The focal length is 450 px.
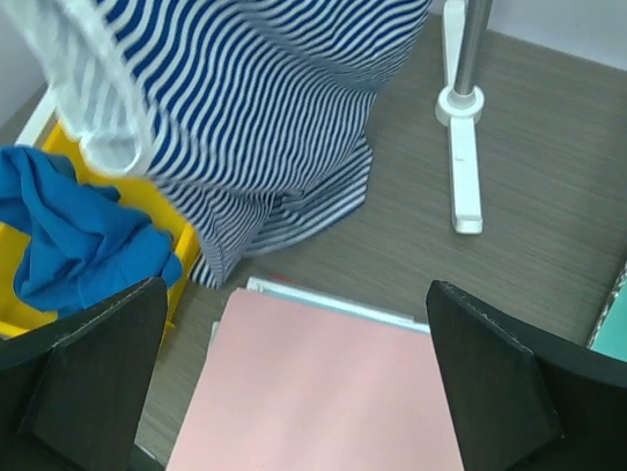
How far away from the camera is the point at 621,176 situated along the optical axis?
1.792 feet

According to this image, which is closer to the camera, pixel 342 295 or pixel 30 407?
pixel 30 407

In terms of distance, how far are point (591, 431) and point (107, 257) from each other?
0.510 metres

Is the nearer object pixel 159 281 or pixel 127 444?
pixel 127 444

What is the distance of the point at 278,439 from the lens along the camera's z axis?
441 mm

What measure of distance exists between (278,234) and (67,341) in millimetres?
455

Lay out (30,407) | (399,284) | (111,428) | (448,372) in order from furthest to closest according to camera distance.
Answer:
1. (399,284)
2. (448,372)
3. (111,428)
4. (30,407)

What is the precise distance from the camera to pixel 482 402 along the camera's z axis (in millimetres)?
105

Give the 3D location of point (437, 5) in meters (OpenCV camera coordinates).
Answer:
(0.187, -0.346, 0.681)

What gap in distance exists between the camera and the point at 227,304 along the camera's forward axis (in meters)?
0.505

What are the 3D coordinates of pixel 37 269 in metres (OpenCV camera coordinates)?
(-0.310, 0.038, 0.498)

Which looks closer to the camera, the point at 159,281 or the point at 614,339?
the point at 159,281

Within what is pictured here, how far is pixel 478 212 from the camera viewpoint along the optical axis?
0.518 m

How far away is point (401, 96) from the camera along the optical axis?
0.626m

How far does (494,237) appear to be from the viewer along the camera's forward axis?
529 millimetres

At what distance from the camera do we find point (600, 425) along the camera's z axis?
6.4 centimetres

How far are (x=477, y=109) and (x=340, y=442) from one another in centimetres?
42.4

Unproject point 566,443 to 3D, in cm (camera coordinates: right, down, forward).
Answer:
(4.1, 3.3, 7.3)

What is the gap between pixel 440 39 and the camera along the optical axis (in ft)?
2.173

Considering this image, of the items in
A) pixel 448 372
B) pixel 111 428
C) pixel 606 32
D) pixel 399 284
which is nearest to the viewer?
pixel 111 428

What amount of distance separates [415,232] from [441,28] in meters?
0.337

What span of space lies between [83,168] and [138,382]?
588mm

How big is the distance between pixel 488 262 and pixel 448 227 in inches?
2.38
